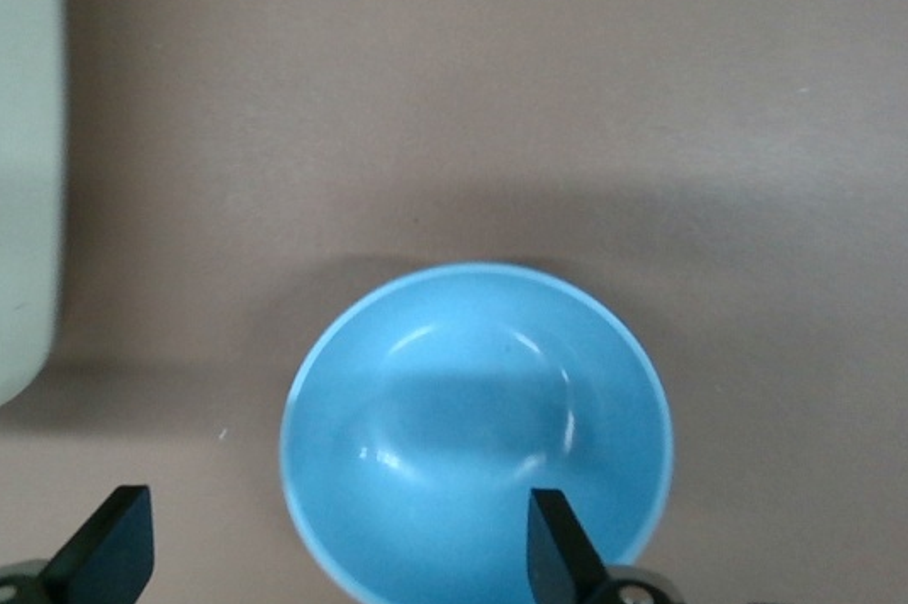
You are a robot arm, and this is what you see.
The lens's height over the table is 10 in.
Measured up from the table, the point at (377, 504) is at 1 in.
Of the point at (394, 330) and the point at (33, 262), the point at (394, 330) is lower.
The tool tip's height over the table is 4 in.
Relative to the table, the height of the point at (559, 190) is 0 in.
